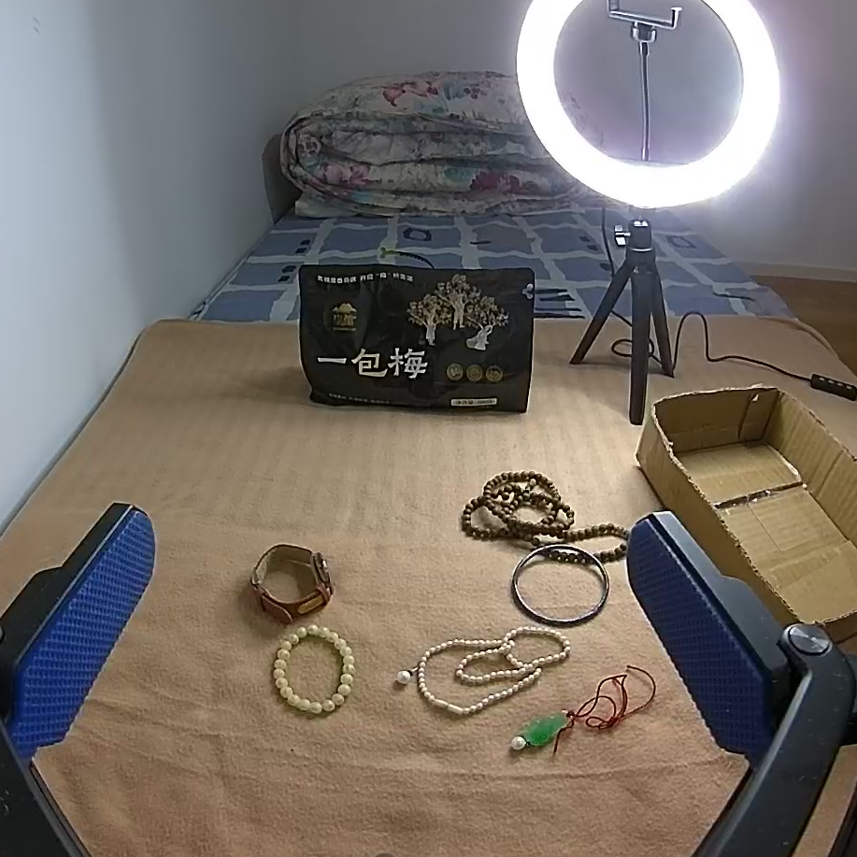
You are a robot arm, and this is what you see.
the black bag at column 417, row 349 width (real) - 141 mm.
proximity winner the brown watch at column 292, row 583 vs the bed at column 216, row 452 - The brown watch.
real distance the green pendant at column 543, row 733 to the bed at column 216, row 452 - 385 mm.
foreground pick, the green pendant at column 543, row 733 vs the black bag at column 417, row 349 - The green pendant.
